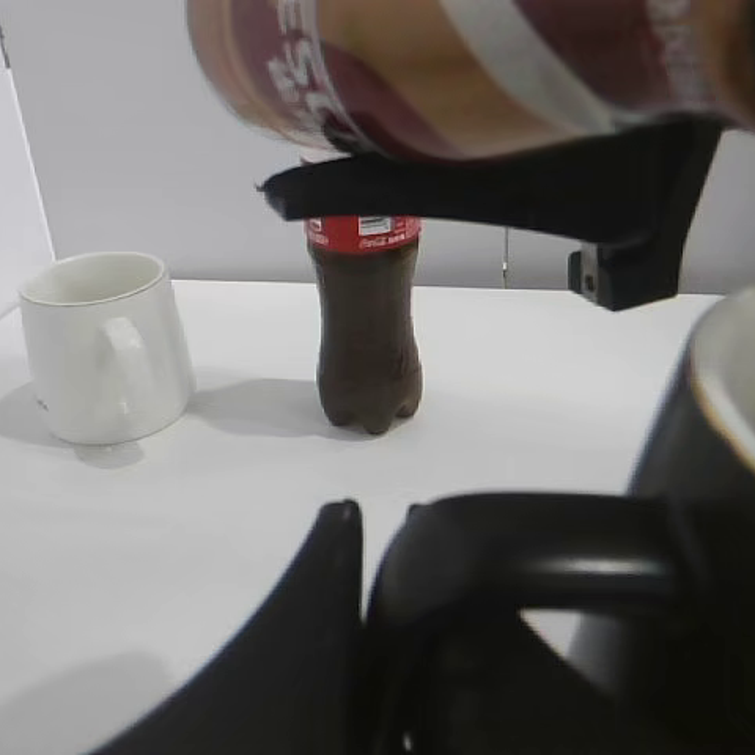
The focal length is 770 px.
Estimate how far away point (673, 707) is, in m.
0.083
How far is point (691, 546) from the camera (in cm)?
7.6
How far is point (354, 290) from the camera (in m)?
0.405
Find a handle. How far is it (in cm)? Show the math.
Location: (134, 381)
Endpoints: (120, 316), (138, 404)
Span in the image = sqrt((138 - 120)^2 + (404 - 316)^2) = 90 px
Actual span: about 5.2 cm
Depth = focal length * actual span / span in the image = 770 * 5.2 / 90 = 44.5 cm
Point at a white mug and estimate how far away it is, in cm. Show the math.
Location: (109, 362)
Endpoints: (29, 364), (182, 331)
Span in the image = sqrt((182 - 29)^2 + (364 - 331)^2) = 157 px
Actual span: about 8.5 cm
Depth = focal length * actual span / span in the image = 770 * 8.5 / 157 = 41.7 cm
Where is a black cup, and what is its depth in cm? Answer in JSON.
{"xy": [718, 581], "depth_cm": 7.5}
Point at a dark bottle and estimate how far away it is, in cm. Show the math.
Location: (365, 255)
Endpoints: (323, 326), (411, 324)
Span in the image = sqrt((411 - 323)^2 + (326 - 324)^2) = 88 px
Actual span: about 4.9 cm
Depth = focal length * actual span / span in the image = 770 * 4.9 / 88 = 42.9 cm
